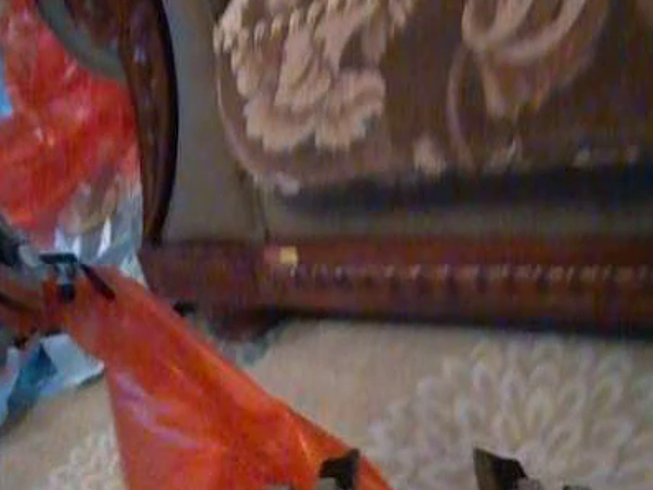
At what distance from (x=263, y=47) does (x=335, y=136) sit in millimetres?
112

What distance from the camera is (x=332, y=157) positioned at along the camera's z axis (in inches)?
24.62

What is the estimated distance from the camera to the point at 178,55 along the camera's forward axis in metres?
0.773

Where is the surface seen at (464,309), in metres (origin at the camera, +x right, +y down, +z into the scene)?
(0.190, 0.066, 0.717)

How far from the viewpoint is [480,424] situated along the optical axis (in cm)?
66.6

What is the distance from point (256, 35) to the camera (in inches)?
24.93

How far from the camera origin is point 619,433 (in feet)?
1.942

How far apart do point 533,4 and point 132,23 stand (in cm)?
54.1

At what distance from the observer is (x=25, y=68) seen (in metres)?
1.279

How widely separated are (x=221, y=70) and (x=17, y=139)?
50.6 centimetres

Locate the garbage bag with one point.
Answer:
(169, 457)

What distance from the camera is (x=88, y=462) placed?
2.803 feet

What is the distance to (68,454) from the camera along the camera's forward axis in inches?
34.92

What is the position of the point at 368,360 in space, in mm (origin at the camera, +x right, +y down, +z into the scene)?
(67, 135, 823)

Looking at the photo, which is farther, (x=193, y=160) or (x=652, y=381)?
(x=193, y=160)

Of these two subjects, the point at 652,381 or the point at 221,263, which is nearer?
the point at 652,381

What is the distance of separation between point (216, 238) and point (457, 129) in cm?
46.2

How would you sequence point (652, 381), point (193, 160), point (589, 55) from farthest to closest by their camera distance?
1. point (193, 160)
2. point (652, 381)
3. point (589, 55)
